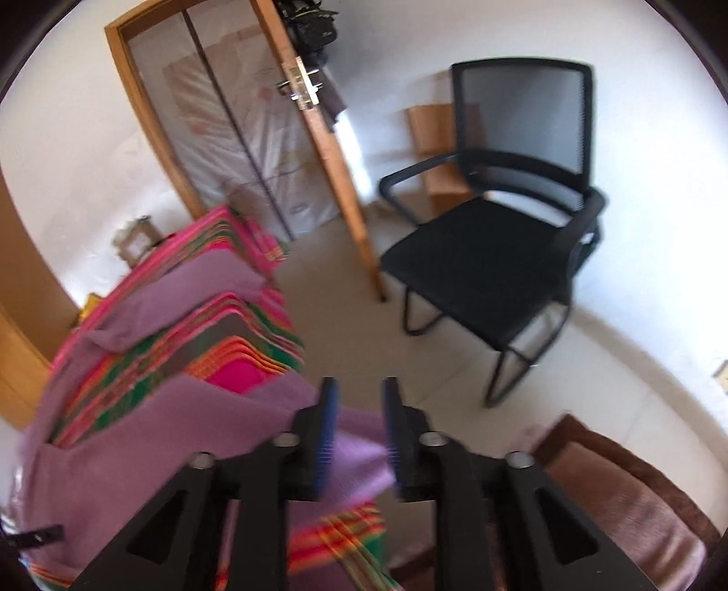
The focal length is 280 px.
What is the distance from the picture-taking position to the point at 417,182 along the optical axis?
122.9 centimetres

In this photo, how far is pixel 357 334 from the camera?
1.132 meters

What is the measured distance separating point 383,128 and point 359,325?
965 mm

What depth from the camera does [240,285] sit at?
288 millimetres

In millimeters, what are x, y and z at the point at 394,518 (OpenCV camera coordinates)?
(84, 562, 613)

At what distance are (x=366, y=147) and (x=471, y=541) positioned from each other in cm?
168.8

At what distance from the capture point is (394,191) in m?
1.457

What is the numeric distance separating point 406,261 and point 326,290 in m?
0.741

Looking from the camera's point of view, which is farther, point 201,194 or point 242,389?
point 201,194

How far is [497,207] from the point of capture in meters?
0.774

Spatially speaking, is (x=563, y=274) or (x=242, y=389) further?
(x=563, y=274)

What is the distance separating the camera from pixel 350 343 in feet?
3.644

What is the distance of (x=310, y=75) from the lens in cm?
61.0

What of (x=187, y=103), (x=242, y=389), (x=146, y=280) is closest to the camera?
(x=242, y=389)

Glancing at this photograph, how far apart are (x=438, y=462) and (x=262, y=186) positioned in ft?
6.247

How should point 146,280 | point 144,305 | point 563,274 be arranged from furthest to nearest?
point 146,280, point 563,274, point 144,305

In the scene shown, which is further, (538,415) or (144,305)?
(538,415)

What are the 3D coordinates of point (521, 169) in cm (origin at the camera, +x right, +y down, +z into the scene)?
(43.0, -38.9, 60.3)

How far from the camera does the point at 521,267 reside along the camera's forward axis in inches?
22.79

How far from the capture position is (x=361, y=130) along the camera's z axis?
1.314 meters

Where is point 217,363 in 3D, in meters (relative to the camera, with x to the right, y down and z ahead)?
(-0.113, 0.039, 0.195)

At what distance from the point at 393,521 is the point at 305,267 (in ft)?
4.518

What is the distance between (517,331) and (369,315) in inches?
29.31
